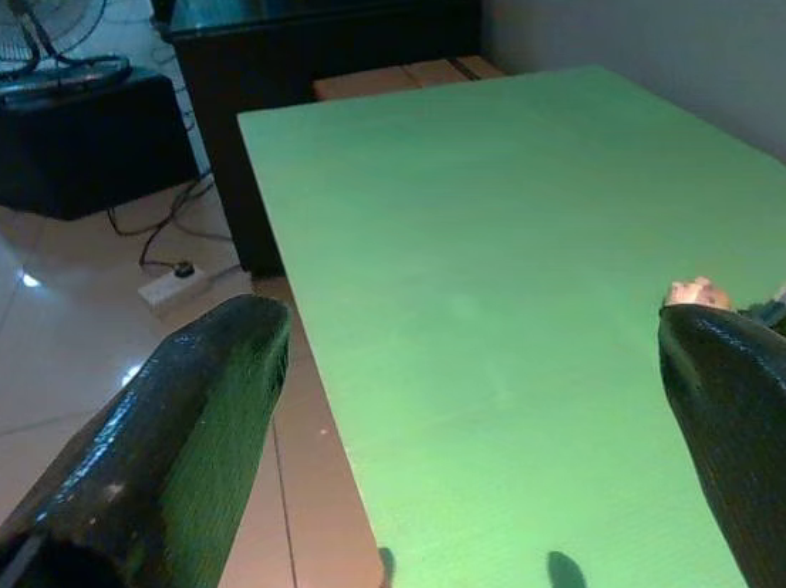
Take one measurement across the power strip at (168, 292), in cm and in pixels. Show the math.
True size ~ 11.8 cm
Edges: (148, 305), (202, 271)
Apparent size = sqrt((202 - 148)**2 + (305 - 271)**2) = 64 px
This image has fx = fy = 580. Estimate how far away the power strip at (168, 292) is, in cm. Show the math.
Depth = focal length * true size / apparent size = 580 * 11.8 / 64 = 106.9 cm
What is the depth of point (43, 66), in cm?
132.0
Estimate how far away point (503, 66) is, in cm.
98.6
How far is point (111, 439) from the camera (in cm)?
6.0
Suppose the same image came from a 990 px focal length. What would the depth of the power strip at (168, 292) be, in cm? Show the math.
Depth = focal length * true size / apparent size = 990 * 11.8 / 64 = 182.5 cm
